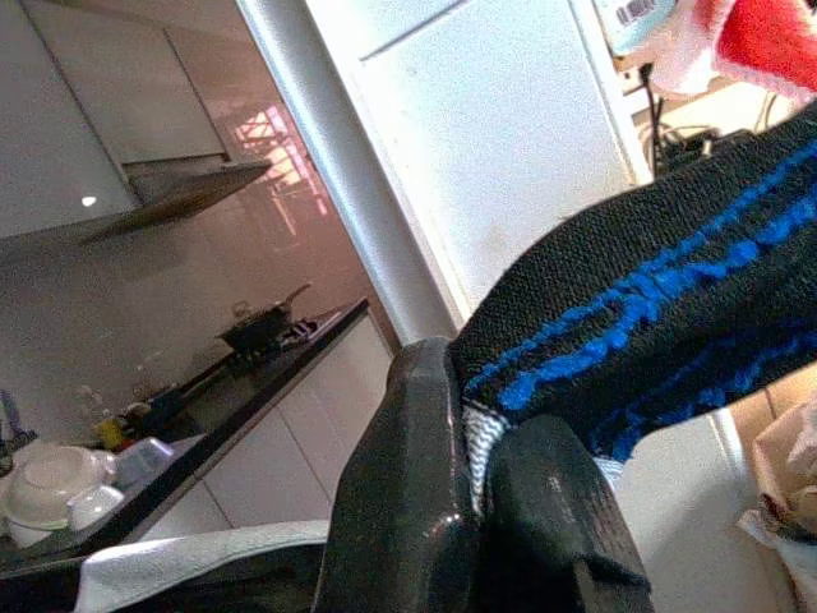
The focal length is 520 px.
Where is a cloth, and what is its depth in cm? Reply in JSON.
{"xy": [661, 305], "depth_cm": 6.9}
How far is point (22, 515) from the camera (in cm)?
87.3
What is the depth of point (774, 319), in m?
0.07
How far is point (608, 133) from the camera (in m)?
0.32
